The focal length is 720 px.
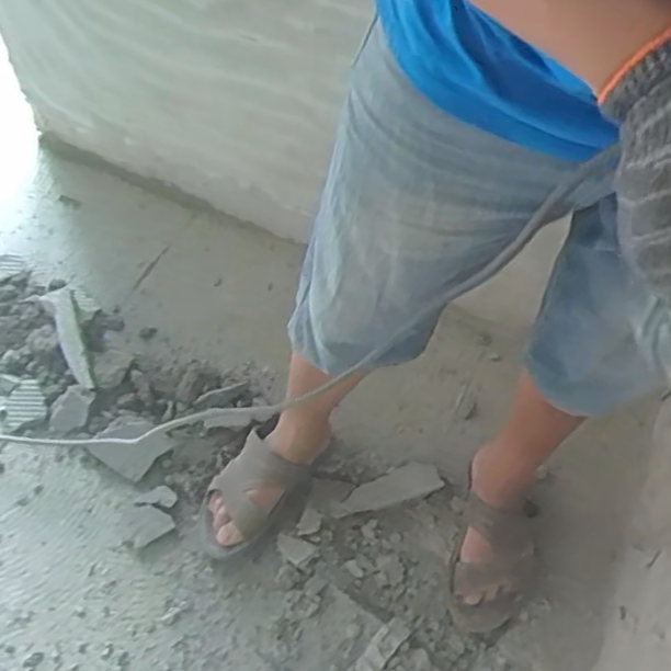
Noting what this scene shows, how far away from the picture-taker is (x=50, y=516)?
1.006 meters

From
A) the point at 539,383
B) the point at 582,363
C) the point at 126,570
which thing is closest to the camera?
the point at 582,363

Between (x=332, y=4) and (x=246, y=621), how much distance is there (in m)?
0.819

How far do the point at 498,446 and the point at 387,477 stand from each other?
0.591 ft

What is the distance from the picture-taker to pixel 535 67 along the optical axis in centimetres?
43.1

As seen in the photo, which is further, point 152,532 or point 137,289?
point 137,289

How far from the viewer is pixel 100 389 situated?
1096 mm

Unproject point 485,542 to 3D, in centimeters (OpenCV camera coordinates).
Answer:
(20.8, 28.7, 99.7)

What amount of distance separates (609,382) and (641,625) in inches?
13.24

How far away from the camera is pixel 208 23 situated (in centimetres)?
111.3

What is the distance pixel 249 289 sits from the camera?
4.169 ft

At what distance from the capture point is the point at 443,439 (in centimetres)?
114.0

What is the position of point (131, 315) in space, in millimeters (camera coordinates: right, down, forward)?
(-345, -34, 1210)

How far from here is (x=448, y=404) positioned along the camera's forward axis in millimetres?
1180

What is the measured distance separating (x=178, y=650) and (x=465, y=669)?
386 mm

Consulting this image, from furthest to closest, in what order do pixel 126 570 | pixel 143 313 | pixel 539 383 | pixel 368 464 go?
pixel 143 313, pixel 368 464, pixel 126 570, pixel 539 383

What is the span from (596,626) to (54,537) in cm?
76.1

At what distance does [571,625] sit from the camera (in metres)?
1.000

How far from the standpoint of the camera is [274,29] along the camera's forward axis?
968 millimetres

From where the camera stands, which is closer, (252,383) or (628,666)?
(628,666)

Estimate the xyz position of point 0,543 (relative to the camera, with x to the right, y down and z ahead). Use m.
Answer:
(-0.455, 0.282, 0.974)

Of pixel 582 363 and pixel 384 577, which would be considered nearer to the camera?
pixel 582 363

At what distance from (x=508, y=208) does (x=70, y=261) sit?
2.958 ft
